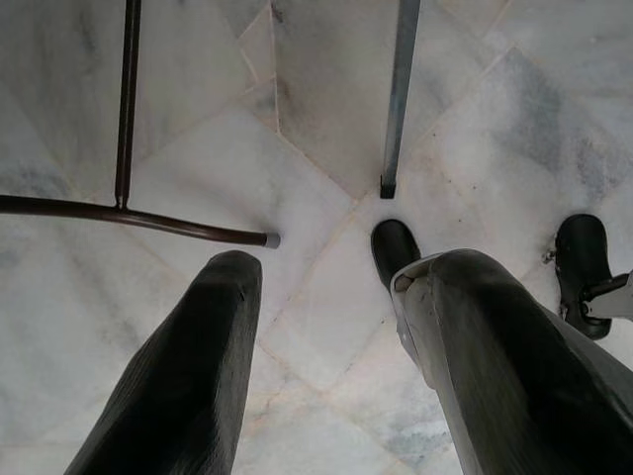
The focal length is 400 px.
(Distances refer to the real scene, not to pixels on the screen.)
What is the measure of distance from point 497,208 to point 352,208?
0.227 meters

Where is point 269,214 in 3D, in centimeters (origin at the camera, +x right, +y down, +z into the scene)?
(-8.6, -4.0, 65.4)

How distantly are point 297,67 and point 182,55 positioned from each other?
0.191m

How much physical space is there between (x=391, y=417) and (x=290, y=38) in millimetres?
640

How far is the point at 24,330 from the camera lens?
0.701 metres

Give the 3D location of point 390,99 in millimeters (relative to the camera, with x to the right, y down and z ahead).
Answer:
(82, -167, 479)

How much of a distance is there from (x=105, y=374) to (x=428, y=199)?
631 millimetres

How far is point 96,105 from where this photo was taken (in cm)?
65.8

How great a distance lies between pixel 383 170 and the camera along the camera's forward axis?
1.979 ft

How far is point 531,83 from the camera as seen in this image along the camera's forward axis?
0.613 metres

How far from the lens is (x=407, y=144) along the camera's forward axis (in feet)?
2.071

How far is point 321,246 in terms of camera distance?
2.135ft

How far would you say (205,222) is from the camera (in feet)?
2.172

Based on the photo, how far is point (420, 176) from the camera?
0.633 metres

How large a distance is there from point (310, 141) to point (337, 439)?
0.500 meters

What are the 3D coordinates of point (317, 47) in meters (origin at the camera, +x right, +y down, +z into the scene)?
(-0.007, -0.303, 0.632)

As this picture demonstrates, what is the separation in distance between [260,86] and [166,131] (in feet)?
0.566

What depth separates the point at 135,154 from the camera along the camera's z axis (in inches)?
26.08
